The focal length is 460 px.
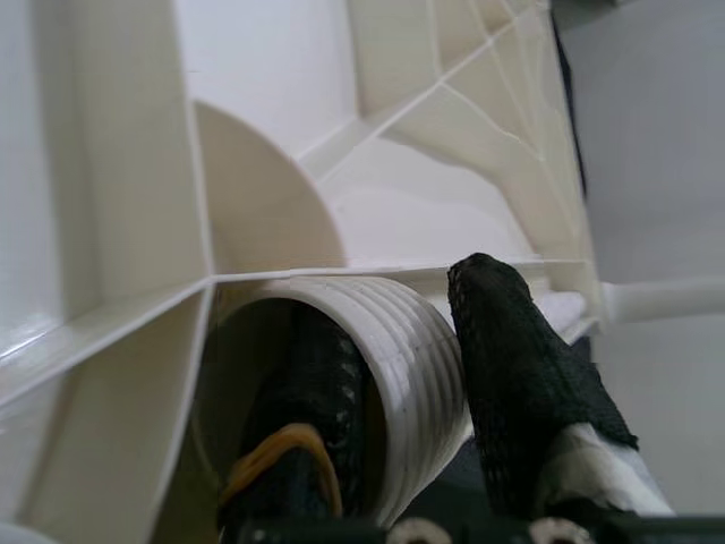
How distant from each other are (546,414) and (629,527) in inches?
0.57

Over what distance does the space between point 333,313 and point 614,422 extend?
41mm

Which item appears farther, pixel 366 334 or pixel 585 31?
pixel 585 31

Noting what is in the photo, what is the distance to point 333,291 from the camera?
0.243 feet

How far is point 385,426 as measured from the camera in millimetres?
66

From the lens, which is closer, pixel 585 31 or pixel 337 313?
pixel 337 313

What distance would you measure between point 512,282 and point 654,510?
0.038 m

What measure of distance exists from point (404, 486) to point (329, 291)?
0.106 feet

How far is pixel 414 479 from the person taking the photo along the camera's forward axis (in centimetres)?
7.2

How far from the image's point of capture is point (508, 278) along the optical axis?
81 mm

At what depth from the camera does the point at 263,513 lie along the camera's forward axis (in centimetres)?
6.1

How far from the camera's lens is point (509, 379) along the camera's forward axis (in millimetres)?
62

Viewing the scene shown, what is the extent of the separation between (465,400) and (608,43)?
98.9 cm

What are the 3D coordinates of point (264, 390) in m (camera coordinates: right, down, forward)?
(-0.013, 0.016, 0.060)

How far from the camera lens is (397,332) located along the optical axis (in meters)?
0.073

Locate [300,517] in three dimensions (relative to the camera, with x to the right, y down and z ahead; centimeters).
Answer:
(-0.8, 3.1, 5.6)

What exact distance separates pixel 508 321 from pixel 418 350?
15 millimetres

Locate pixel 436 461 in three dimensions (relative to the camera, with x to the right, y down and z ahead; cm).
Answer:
(1.2, 3.2, 7.7)

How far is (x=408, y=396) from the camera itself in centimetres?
6.8

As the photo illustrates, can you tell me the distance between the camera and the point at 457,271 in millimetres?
88
